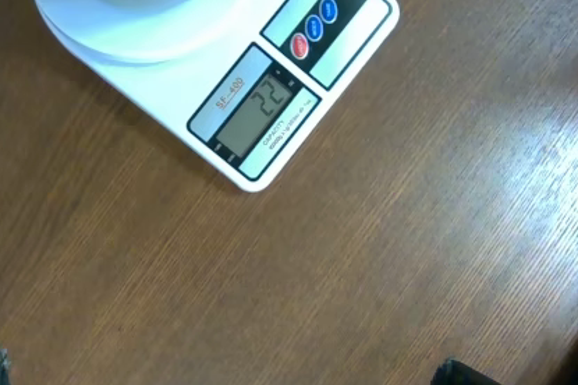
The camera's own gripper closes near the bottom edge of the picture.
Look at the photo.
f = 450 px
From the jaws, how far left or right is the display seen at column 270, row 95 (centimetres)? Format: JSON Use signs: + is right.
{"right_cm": 2.8}
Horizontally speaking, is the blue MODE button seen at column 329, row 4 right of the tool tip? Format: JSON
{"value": true}
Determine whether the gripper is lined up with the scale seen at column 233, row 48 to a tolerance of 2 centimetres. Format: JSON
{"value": false}
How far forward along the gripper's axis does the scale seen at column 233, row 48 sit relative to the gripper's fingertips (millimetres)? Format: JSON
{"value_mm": 225}
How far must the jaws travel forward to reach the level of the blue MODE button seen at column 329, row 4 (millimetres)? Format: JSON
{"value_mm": 240}
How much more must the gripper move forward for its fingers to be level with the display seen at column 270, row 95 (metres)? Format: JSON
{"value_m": 0.215}
